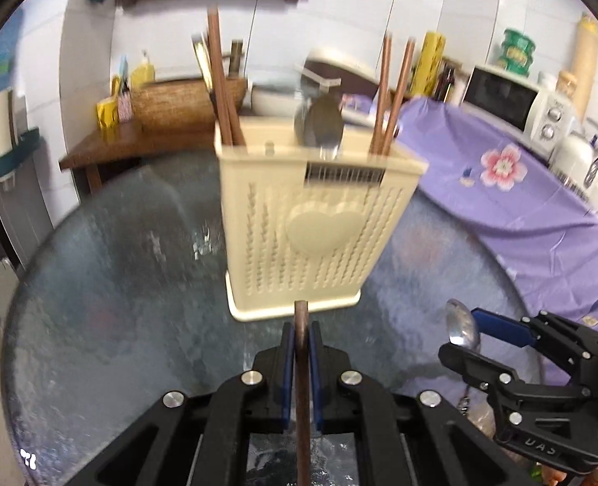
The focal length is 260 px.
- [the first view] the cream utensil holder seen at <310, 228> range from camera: 17.3 cm
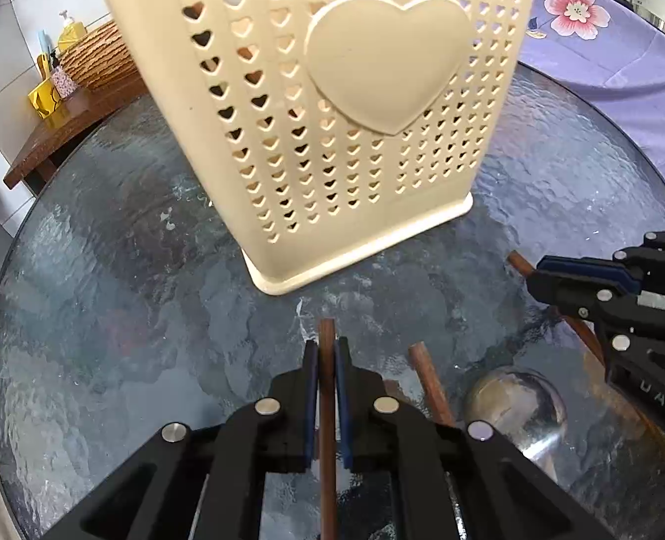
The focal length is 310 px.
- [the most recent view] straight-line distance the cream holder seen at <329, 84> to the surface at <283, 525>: 16.1 cm
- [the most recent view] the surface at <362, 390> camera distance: 9.2 cm
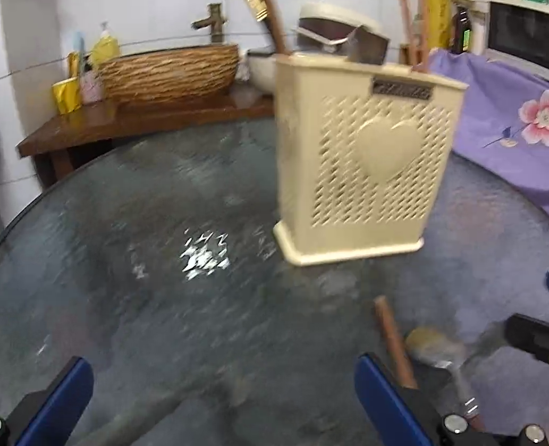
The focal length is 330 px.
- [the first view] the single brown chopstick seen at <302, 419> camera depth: 10.2 cm
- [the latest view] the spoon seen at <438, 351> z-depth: 18.0 cm
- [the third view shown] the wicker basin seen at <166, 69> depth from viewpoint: 65.8 cm
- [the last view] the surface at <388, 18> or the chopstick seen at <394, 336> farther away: the surface at <388, 18>
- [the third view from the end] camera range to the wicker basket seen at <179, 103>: 54.9 cm
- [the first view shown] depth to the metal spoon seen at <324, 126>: 17.8 cm
